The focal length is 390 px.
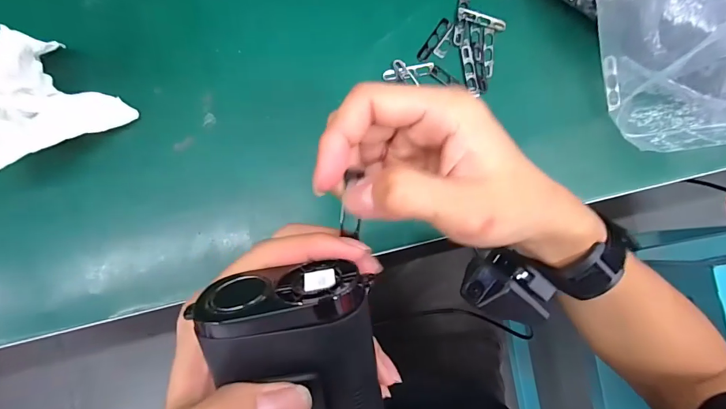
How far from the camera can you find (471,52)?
0.323m

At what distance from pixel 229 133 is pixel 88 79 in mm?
101

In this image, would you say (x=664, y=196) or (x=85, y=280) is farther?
(x=664, y=196)

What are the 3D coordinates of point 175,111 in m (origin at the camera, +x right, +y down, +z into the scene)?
(-0.139, -0.069, 0.290)

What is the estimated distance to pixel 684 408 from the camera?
26.4 cm

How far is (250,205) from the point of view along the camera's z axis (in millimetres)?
296

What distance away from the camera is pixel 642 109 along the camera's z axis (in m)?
0.314

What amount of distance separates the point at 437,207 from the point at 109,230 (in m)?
0.240

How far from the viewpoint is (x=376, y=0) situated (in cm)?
32.7

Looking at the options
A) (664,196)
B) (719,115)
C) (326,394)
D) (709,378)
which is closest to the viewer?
(326,394)

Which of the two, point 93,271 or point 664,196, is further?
point 664,196

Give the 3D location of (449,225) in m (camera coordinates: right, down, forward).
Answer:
(0.036, 0.009, 0.162)

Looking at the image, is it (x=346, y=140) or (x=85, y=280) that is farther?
(x=85, y=280)

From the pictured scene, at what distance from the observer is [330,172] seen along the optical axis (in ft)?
0.549

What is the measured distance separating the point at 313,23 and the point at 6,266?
276 mm

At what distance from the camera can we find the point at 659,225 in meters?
1.086

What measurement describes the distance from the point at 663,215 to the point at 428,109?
1225 millimetres

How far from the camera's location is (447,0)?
1.083ft

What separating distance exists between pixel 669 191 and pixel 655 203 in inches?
1.89

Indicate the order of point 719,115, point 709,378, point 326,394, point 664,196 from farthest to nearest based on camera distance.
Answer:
point 664,196 → point 719,115 → point 709,378 → point 326,394

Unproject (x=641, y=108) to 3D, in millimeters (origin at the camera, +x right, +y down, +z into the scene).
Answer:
(228, -78, 315)

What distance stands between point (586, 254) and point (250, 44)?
0.912 ft

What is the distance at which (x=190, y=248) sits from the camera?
11.18 inches
